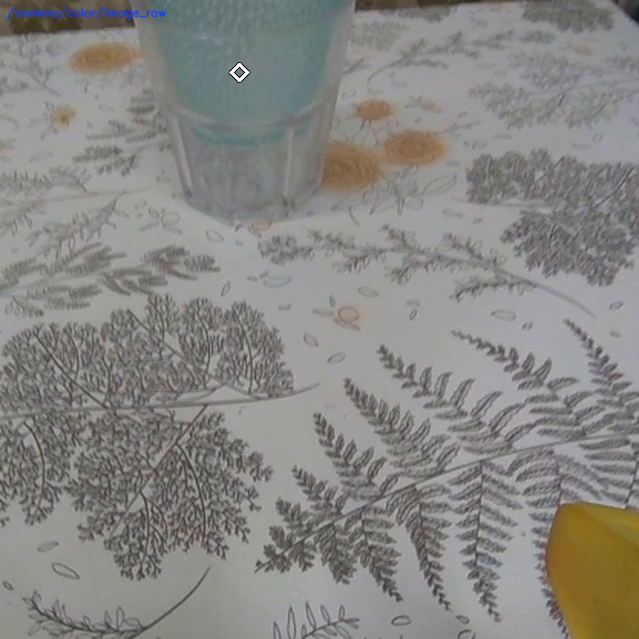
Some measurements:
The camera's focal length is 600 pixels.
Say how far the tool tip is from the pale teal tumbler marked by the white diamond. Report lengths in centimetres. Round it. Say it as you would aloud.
Sixteen centimetres.
